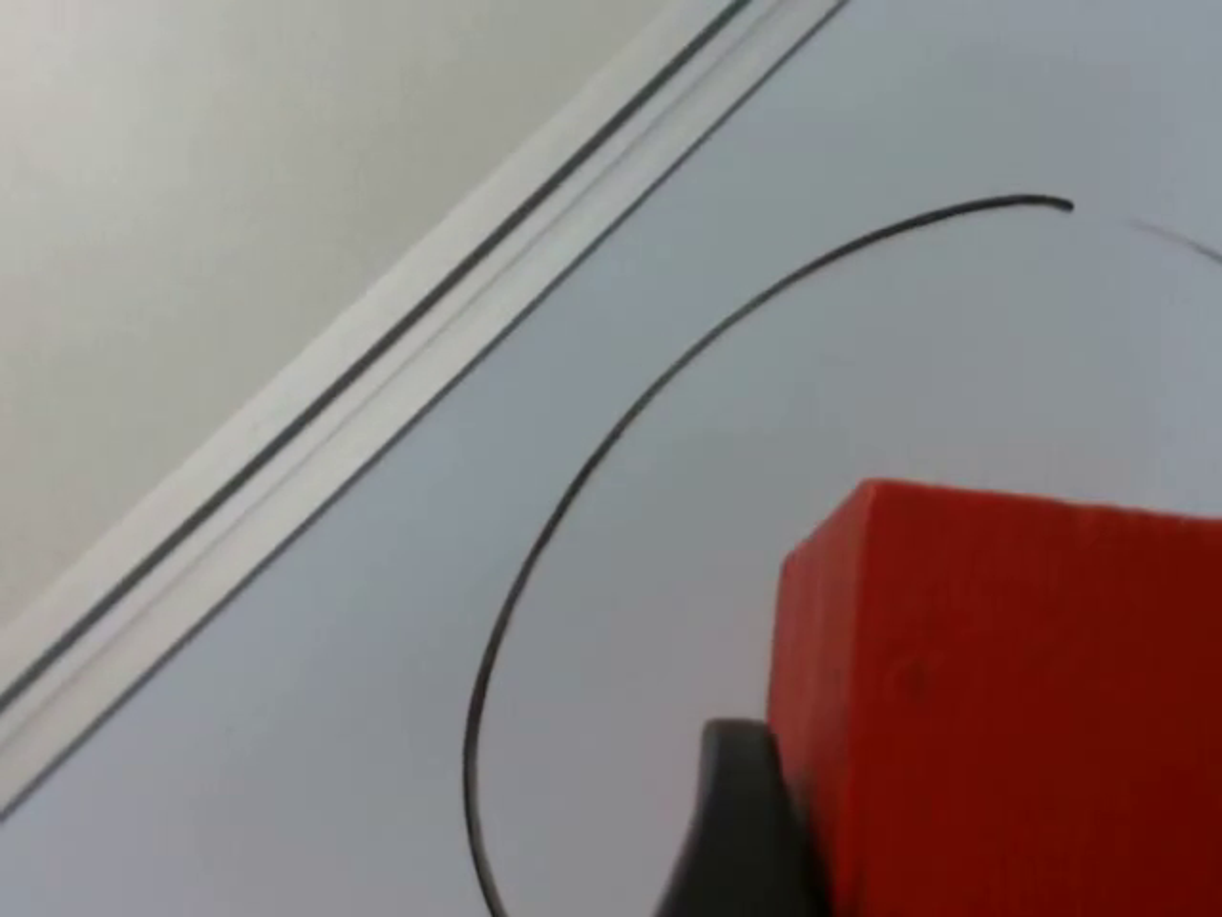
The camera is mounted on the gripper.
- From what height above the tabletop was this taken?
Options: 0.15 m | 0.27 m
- 0.15 m
